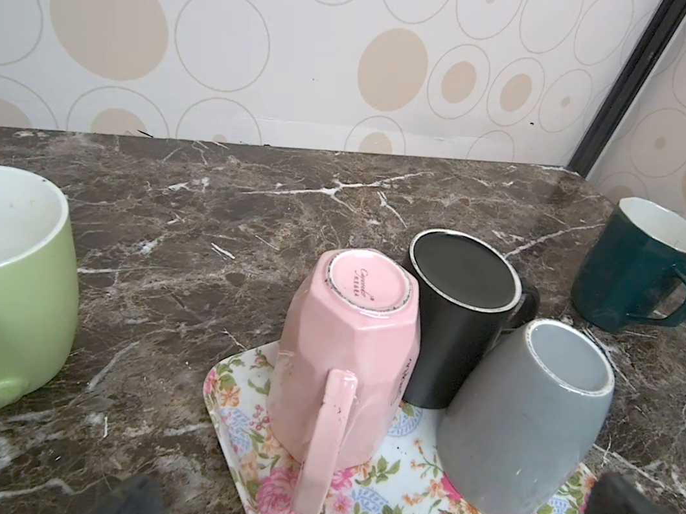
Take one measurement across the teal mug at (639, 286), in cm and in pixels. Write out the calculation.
Real size ≈ 12.3 cm
Edge pixels: (613, 331), (681, 218)
Apparent size = √((681 - 613)² + (331 - 218)²) = 132 px
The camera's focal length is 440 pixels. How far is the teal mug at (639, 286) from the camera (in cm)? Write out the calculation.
Depth = focal length · real size / apparent size = 440 · 12.3 / 132 = 41.0 cm
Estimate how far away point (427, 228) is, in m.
0.508
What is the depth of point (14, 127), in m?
0.467
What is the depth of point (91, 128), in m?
0.497
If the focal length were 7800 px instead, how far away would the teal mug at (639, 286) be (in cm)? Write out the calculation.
Depth = focal length · real size / apparent size = 7800 · 12.3 / 132 = 726.8 cm
